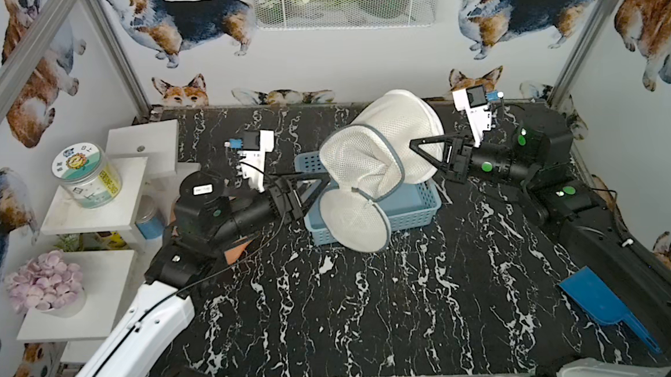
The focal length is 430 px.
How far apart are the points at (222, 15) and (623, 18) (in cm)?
94.1
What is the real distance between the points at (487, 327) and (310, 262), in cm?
37.6
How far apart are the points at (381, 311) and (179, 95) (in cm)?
81.4
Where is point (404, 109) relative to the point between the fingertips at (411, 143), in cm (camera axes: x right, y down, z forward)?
-1.4, -5.4, -1.8
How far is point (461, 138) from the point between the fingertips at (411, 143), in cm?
8.6
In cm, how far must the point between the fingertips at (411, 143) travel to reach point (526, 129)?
18.6
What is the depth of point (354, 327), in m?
0.850
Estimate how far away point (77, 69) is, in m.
0.927
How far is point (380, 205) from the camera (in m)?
0.776
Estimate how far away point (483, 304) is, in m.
0.877
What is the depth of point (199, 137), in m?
1.179
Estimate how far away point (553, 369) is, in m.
0.663
